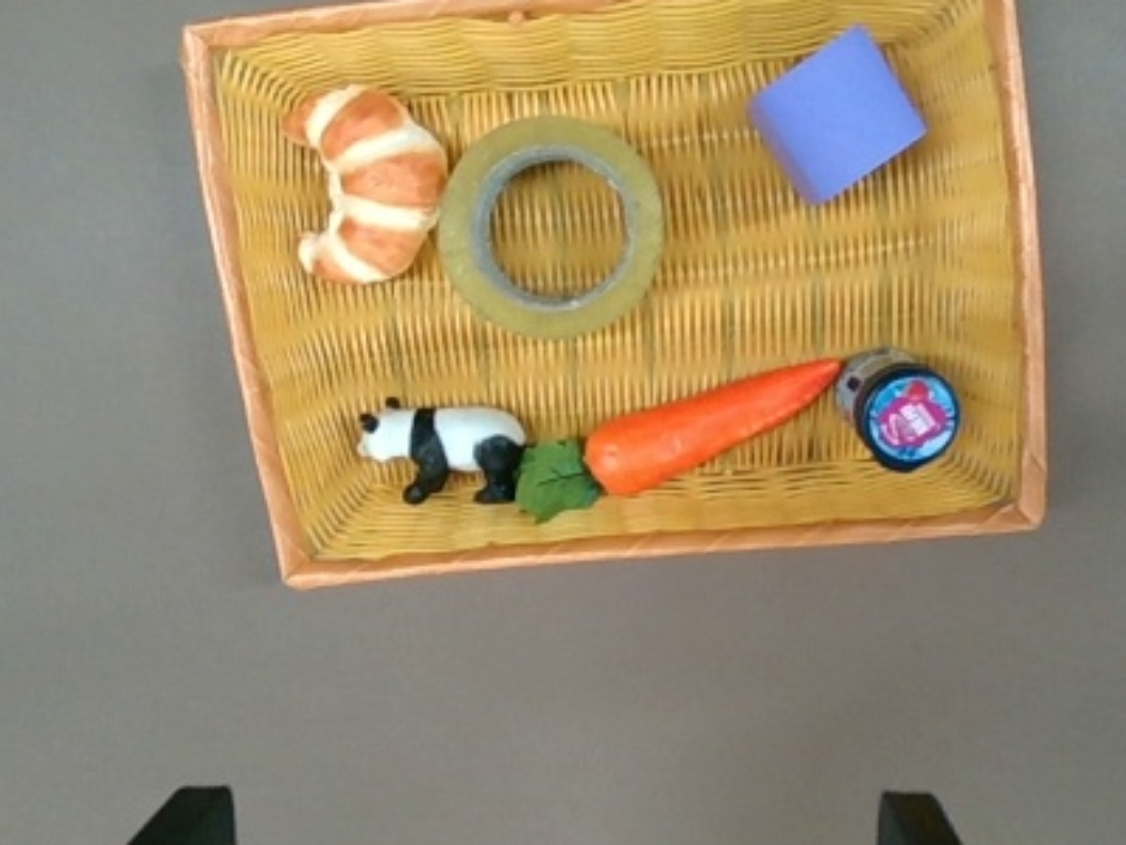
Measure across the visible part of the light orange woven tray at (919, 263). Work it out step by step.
True size ≈ 39.8 cm
Edge pixels: (230, 308), (1034, 230)
Size in the image = sqrt((1034 - 230)^2 + (308 - 230)^2) = 808 px
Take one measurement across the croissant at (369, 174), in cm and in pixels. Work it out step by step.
True size ≈ 9.6 cm
Edge pixels: (359, 87), (381, 280)
Size in the image = sqrt((381 - 359)^2 + (280 - 87)^2) = 194 px
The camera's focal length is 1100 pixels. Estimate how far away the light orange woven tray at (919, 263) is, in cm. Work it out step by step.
Distance = focal length * true size / size in the image = 1100 * 39.8 / 808 = 54.2 cm
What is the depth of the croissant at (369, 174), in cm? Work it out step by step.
Distance = focal length * true size / size in the image = 1100 * 9.6 / 194 = 54.4 cm
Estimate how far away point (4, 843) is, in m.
0.67
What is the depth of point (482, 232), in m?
0.56
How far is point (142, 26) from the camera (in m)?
0.58
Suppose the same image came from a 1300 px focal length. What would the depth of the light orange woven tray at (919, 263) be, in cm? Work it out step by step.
Distance = focal length * true size / size in the image = 1300 * 39.8 / 808 = 64.0 cm
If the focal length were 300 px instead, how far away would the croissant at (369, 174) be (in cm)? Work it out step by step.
Distance = focal length * true size / size in the image = 300 * 9.6 / 194 = 14.8 cm
